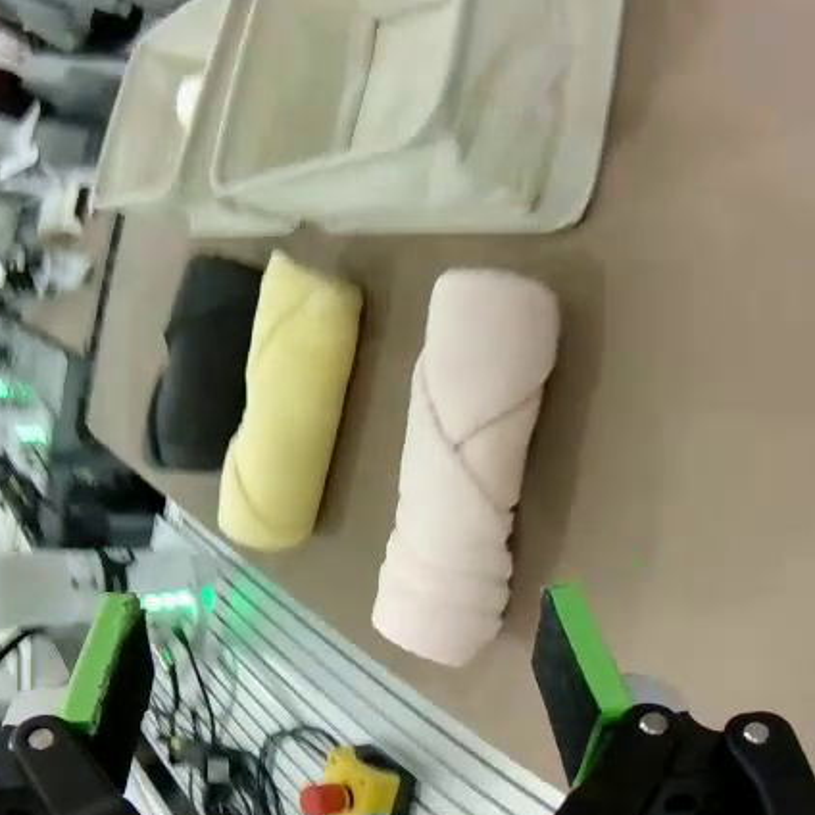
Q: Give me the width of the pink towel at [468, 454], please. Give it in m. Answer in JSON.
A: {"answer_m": 0.068}
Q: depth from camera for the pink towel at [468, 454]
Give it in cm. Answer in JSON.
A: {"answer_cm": 36.2}
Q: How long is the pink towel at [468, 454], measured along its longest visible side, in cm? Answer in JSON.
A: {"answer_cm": 21.5}
